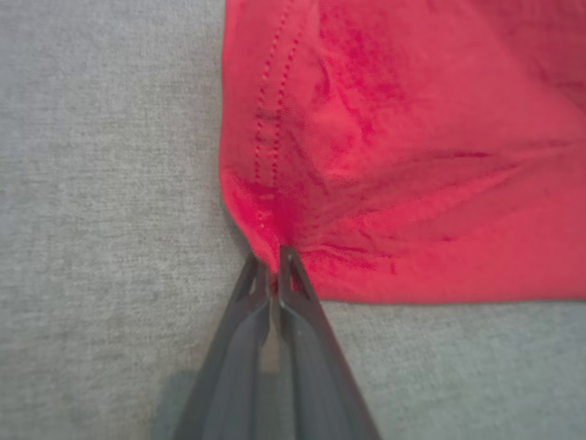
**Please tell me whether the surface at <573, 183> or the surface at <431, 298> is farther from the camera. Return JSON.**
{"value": "surface at <573, 183>"}

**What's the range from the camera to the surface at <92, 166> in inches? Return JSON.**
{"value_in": 3.6}

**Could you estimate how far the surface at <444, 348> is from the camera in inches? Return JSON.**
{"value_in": 3.8}

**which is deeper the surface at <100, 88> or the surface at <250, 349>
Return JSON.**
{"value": "surface at <100, 88>"}

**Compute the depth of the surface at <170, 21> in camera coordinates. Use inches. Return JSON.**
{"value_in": 5.1}

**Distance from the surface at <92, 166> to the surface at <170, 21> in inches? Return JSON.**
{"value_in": 3.2}

